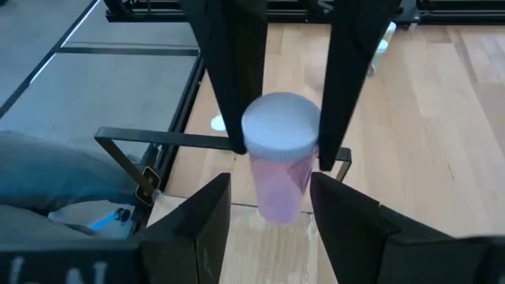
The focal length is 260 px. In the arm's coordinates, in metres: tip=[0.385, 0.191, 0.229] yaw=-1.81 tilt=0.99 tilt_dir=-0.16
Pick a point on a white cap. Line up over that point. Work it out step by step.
White cap: at (278, 153)
Spot straight below the gripper: (275, 184)
Offset right in the picture ≈ 0.002 m
Offset up in the picture ≈ -0.006 m (measured in the arm's xy plane; from this camera angle, the point appears above the landing spot)
Picture right, in the arm's axes = (cos(yaw), sin(yaw)) = (cos(-1.81), sin(-1.81)) = (-0.237, -0.972)
Picture up, in the arm's axes = (-sin(yaw), cos(yaw)) = (0.972, -0.237)
Move = offset right × picture right + offset up × picture up = 0.002 × (-0.237, -0.972) + (-0.006) × (0.972, -0.237) = (-0.006, -0.001) m
New position = tip + move = (0.385, 0.191) + (-0.006, -0.001) = (0.379, 0.190) m
Length of the move = √((-0.006)² + (-0.001)²) = 0.006 m
Lined up already (within 0.02 m)? 0.006 < 0.02, so yes
